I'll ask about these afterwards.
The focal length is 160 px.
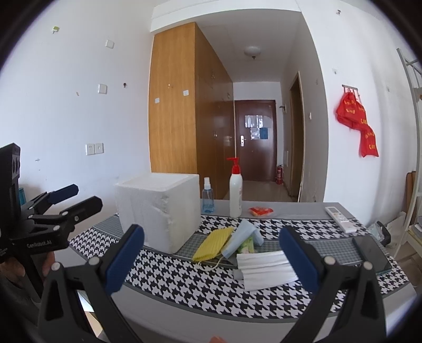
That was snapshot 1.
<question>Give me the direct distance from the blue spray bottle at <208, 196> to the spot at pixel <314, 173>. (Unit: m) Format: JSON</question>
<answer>{"answer_m": 1.46}</answer>
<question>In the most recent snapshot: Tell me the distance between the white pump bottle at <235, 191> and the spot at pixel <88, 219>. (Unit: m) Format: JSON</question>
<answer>{"answer_m": 1.18}</answer>
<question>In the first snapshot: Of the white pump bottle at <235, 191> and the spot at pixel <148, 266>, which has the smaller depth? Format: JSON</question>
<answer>{"answer": "spot at pixel <148, 266>"}</answer>
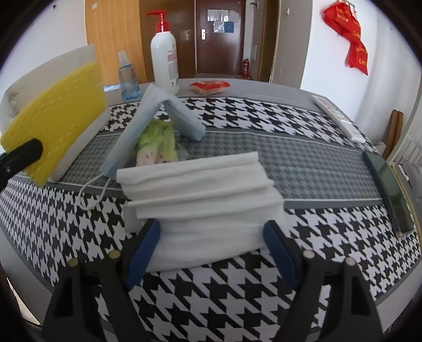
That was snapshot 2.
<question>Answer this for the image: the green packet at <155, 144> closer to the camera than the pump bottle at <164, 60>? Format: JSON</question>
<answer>{"answer": true}</answer>
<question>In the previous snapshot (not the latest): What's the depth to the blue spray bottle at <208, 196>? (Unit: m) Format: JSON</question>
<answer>{"answer_m": 0.57}</answer>
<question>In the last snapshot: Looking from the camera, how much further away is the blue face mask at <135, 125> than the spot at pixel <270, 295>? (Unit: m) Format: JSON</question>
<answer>{"answer_m": 0.03}</answer>
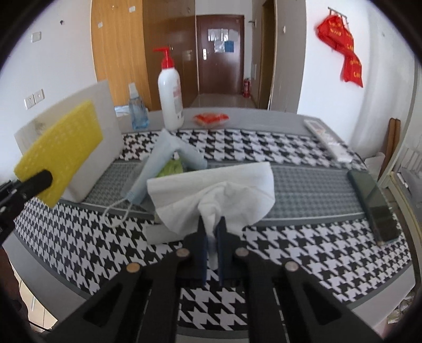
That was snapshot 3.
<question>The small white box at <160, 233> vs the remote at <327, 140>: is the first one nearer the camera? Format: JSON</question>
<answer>{"answer": true}</answer>
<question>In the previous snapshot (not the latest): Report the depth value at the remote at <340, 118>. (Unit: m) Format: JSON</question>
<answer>{"answer_m": 0.23}</answer>
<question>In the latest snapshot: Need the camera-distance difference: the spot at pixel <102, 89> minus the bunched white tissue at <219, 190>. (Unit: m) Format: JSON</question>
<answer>{"answer_m": 0.07}</answer>
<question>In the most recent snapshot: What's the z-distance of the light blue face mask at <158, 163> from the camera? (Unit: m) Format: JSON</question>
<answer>{"answer_m": 0.17}</answer>
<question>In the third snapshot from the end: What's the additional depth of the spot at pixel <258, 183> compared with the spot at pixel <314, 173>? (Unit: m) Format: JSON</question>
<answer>{"answer_m": 2.19}</answer>
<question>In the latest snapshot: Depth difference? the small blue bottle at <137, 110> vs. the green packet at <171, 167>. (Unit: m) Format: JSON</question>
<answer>{"answer_m": 0.17}</answer>
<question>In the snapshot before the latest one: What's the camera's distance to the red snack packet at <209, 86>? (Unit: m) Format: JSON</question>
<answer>{"answer_m": 0.28}</answer>
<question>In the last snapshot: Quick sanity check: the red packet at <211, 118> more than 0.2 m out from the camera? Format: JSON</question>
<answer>{"answer": true}</answer>
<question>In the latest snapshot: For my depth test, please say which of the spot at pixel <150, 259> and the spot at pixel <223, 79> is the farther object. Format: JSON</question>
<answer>{"answer": "spot at pixel <223, 79>"}</answer>
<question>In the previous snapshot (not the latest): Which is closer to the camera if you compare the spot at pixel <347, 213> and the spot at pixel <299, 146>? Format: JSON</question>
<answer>{"answer": "spot at pixel <347, 213>"}</answer>
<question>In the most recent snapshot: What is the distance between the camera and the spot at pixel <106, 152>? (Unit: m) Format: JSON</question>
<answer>{"answer_m": 0.25}</answer>
